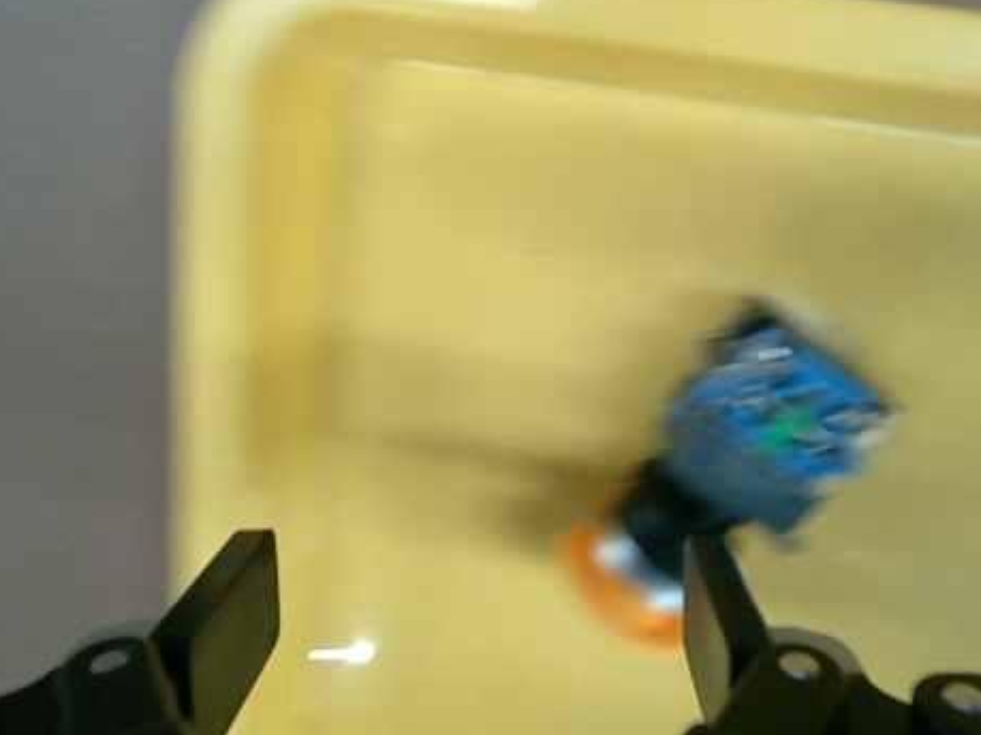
1. I want to know the distance between the gripper fingertips and the yellow tray at pixel (486, 180). Answer in inches. Don't use digits.
three inches
